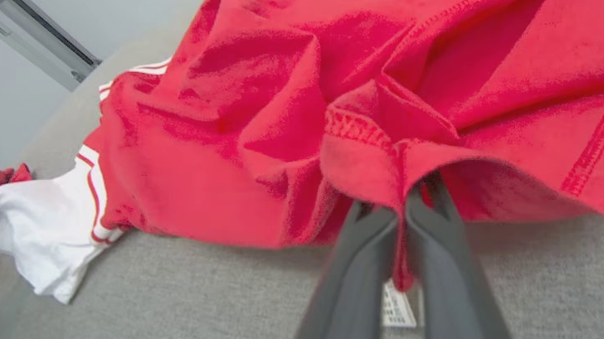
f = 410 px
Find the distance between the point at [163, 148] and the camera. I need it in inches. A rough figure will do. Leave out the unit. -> 12
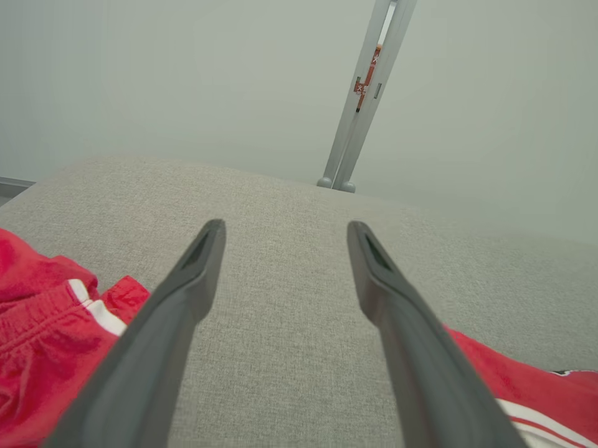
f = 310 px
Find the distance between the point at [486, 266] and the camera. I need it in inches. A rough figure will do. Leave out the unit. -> 16
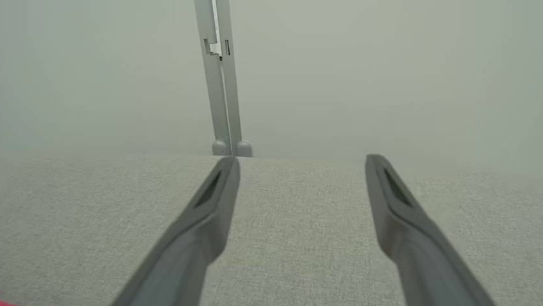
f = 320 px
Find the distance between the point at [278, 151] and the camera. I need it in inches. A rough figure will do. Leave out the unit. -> 34
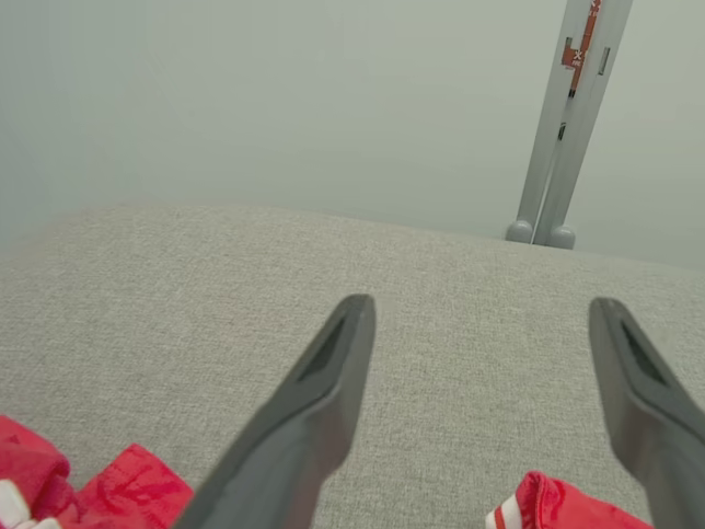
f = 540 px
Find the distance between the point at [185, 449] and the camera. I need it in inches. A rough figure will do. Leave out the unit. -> 11
